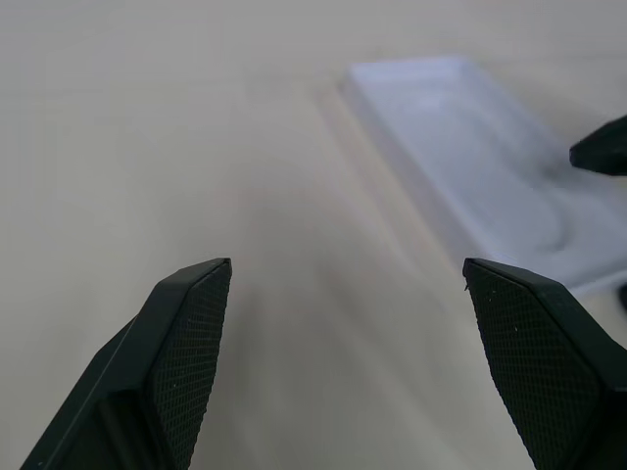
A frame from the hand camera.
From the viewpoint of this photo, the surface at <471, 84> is 0.252m away.
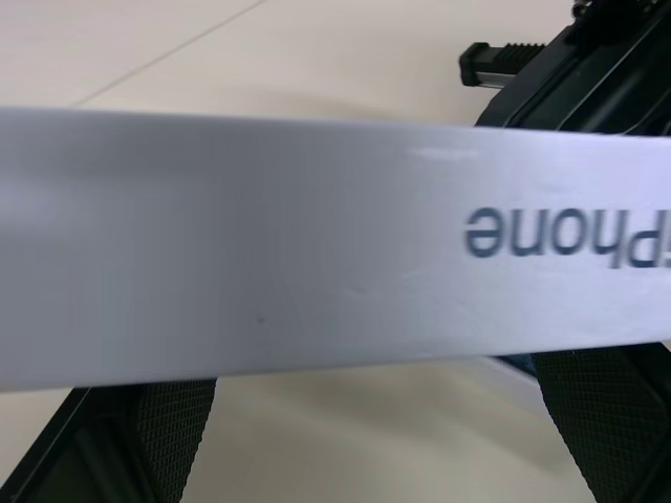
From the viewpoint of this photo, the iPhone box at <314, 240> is 0.053m away.
